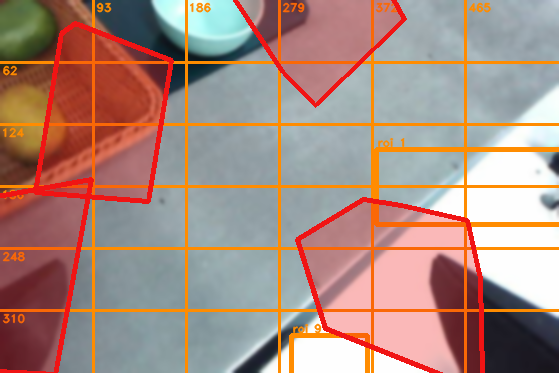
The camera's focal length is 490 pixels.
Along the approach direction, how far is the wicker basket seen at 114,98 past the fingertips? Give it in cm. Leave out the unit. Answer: 34.9
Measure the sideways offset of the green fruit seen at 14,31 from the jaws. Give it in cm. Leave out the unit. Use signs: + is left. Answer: +21.5
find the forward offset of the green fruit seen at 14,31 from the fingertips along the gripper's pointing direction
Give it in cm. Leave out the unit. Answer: 35.2
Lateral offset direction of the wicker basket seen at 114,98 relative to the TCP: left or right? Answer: left
